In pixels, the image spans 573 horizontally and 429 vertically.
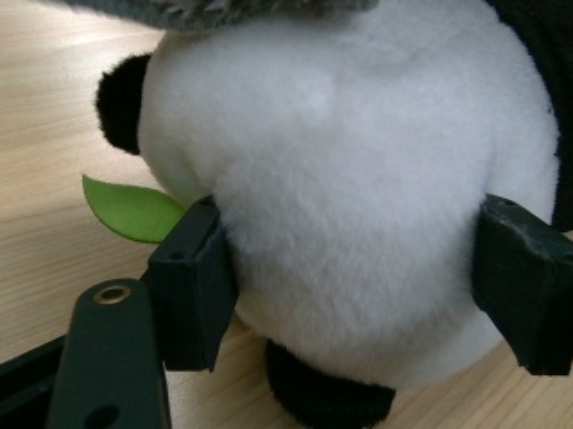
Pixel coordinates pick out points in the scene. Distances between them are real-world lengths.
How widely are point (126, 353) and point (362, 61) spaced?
2.70 inches

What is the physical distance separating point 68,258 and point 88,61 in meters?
0.143

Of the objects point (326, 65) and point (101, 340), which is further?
point (326, 65)

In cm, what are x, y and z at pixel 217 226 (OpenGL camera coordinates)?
(-1.5, -0.3, -8.5)

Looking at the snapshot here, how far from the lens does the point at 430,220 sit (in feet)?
0.247

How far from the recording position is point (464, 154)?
0.259ft

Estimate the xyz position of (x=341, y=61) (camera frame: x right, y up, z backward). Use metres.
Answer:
(0.011, 0.032, -0.080)

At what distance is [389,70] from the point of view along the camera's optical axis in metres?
0.080

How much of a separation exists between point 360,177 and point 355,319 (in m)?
0.029

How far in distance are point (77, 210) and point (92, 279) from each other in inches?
1.43

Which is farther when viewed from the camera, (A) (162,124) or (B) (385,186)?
(A) (162,124)

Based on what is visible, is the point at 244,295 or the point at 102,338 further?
the point at 244,295

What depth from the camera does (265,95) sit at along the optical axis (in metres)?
0.081

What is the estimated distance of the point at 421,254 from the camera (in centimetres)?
7.6

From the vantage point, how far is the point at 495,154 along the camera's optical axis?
0.086m

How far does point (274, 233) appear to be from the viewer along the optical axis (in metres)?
0.080

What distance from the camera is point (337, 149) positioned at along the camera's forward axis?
2.97 inches
